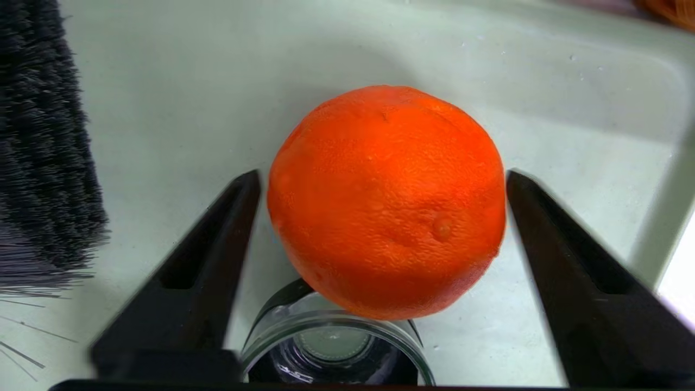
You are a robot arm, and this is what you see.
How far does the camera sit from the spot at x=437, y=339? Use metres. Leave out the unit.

0.177

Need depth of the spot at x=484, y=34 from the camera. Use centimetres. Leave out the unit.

14.0

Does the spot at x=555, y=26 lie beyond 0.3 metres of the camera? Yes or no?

no

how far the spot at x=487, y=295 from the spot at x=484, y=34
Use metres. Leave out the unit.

0.118

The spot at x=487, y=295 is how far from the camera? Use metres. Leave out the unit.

0.171

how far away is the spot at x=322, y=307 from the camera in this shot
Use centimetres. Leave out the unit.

12.2

